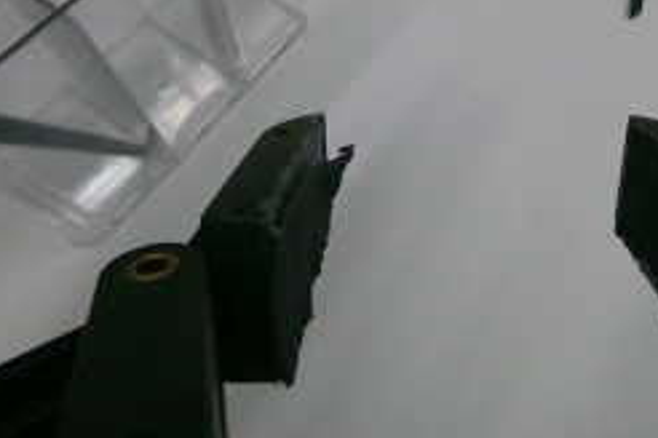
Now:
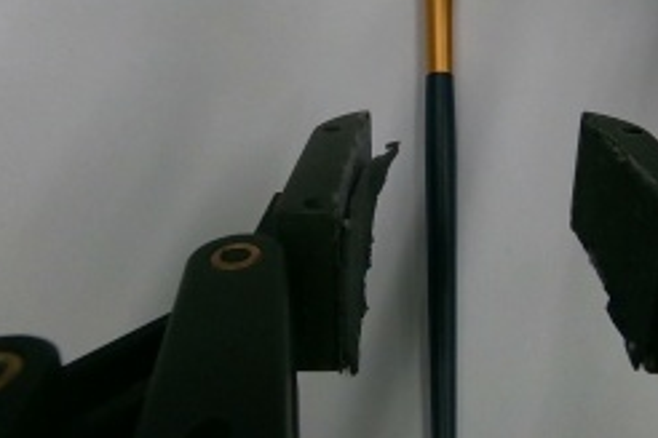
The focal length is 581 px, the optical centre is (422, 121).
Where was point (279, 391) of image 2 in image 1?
on the gripper
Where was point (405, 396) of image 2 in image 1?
out of view
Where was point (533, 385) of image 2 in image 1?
out of view
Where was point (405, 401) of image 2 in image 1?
out of view
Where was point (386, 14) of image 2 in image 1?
out of view
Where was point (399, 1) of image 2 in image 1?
out of view
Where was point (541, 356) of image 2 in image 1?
out of view
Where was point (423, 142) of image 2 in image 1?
out of view
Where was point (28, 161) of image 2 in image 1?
out of view
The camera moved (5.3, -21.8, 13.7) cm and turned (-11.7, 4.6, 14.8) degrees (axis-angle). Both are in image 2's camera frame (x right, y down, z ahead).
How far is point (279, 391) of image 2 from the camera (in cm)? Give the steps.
Match in image 1: it moves with the camera, so can't triangulate
Depth by eye ≈ 5.1 cm
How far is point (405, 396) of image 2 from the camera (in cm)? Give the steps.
Match in image 1: out of view, so can't triangulate
Depth by eye ≈ 13.7 cm
